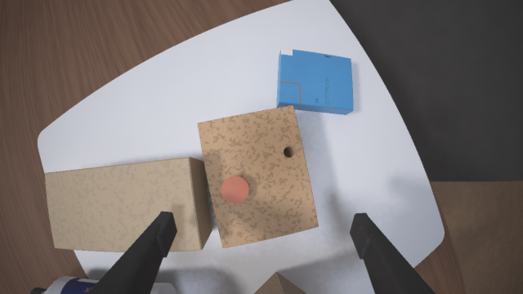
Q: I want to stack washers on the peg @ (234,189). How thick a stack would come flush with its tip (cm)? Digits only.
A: 0.6
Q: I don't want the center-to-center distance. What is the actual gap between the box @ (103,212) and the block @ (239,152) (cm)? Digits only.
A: 0.5
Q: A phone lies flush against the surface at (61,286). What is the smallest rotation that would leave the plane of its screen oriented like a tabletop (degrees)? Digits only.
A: 70
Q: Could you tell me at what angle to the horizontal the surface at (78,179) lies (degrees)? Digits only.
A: 0
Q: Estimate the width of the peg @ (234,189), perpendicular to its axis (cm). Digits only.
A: 1.8
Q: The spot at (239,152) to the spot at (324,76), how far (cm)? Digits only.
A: 9.7
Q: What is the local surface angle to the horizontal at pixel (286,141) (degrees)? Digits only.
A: 0
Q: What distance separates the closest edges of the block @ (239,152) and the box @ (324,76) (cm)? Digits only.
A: 0.6
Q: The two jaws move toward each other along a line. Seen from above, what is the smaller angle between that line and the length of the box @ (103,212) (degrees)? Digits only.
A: 7
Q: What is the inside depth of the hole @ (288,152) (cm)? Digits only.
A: 1.4
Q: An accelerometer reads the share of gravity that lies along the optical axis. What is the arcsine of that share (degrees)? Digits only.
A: 82
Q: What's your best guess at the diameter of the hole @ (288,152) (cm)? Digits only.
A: 0.8
